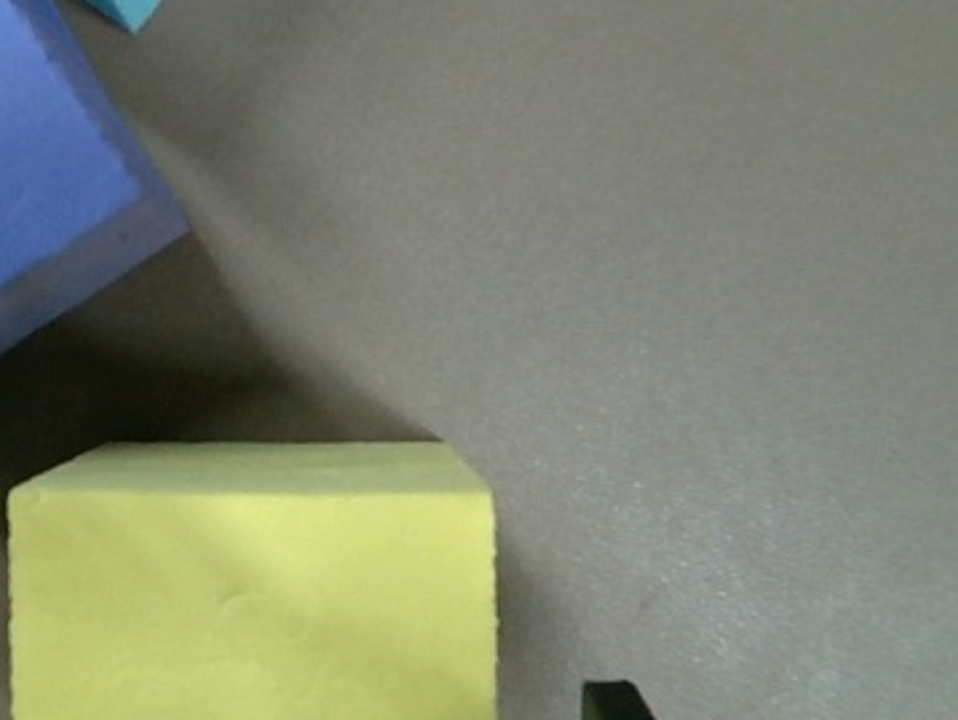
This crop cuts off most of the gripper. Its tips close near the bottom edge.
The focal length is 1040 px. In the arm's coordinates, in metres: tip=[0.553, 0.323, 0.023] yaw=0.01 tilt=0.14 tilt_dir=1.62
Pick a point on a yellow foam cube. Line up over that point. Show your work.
Yellow foam cube: at (255, 691)
Going straight down, the gripper lands at: (278, 697)
Error right in the image ~ 0.000 m
Error up in the image ~ 0.015 m
Image right, in the arm's axes = (cos(yaw), sin(yaw)) = (cos(0.01), sin(0.01)) = (1.000, 0.010)
Image up, in the arm's axes = (-sin(yaw), cos(yaw)) = (-0.010, 1.000)
Move = error right * image right + error up * image up = 0.000 * (1.000, 0.010) + 0.015 * (-0.010, 1.000) = (0.000, 0.015) m
Goal = tip + move = (0.553, 0.323) + (0.000, 0.015) = (0.553, 0.338) m
Distance to move = sqrt(0.000**2 + 0.015**2) = 0.015 m
Lined up to begin with (within 0.02 m)? 0.015 < 0.02, so yes
